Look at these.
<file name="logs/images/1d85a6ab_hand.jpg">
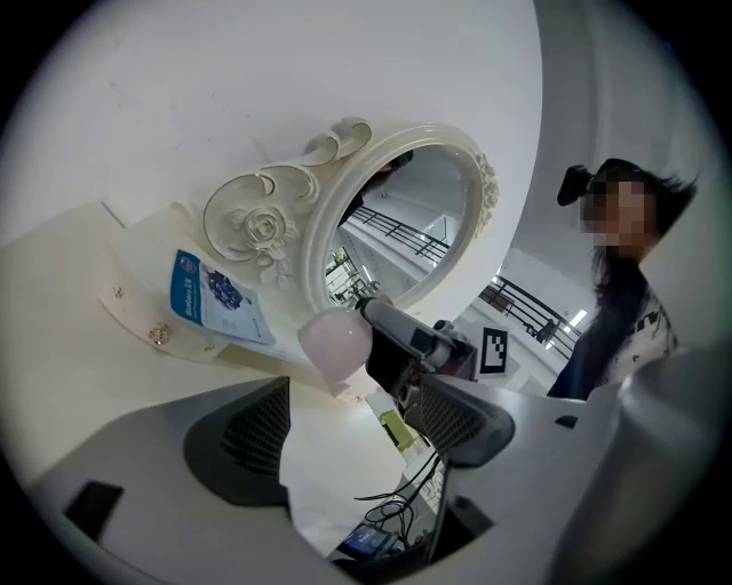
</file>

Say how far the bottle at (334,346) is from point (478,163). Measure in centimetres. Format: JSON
{"result_cm": 57.3}
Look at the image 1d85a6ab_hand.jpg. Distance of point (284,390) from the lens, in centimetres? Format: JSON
{"result_cm": 7.5}
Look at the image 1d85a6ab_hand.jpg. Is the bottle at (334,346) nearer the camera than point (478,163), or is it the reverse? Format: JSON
{"result": "bottle at (334,346)"}
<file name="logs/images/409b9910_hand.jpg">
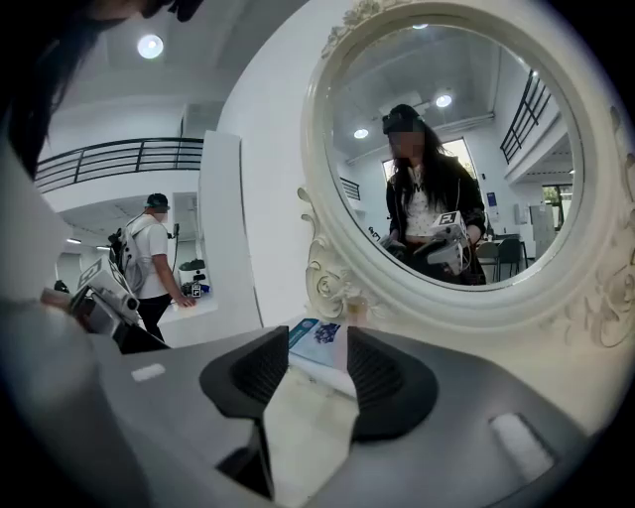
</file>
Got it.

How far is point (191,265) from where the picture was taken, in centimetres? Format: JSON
{"result_cm": 170.0}
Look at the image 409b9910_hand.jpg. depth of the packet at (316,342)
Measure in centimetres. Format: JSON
{"result_cm": 25.0}
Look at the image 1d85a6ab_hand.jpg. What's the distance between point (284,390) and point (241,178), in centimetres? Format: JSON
{"result_cm": 25.8}
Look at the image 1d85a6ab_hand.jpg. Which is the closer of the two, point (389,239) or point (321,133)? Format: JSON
{"result": "point (321,133)"}
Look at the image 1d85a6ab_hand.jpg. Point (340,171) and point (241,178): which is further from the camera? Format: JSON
{"result": "point (340,171)"}
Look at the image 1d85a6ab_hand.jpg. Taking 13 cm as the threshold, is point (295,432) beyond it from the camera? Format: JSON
{"result": true}
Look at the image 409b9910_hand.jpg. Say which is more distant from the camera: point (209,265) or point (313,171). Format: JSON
{"result": "point (209,265)"}
